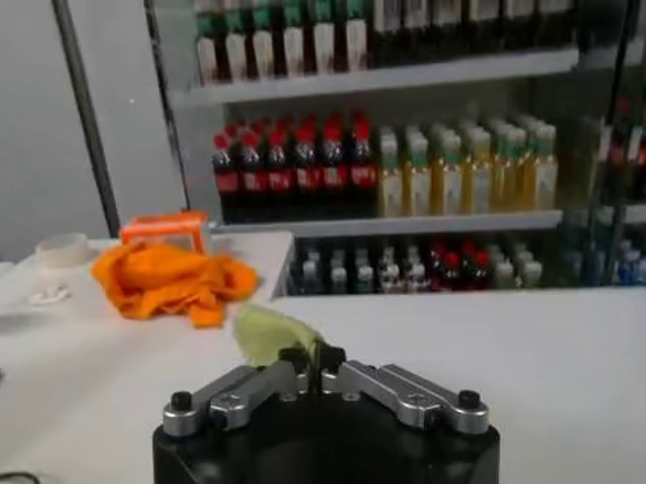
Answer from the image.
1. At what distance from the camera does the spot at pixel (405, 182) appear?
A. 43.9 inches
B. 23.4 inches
A
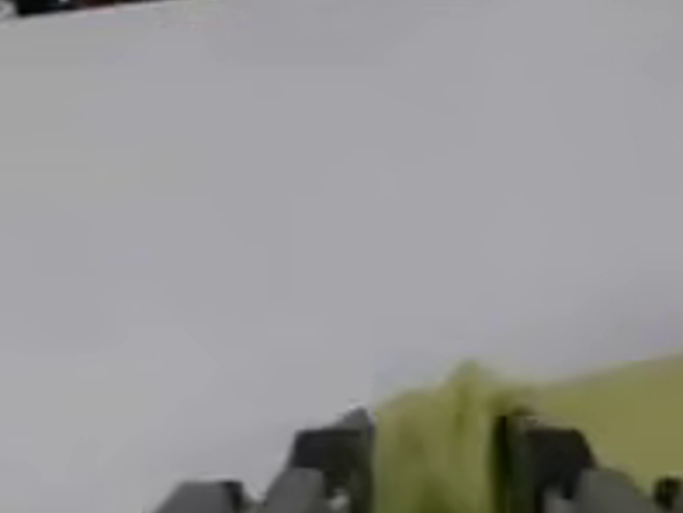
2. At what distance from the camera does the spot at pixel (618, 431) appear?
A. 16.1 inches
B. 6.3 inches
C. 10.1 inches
C
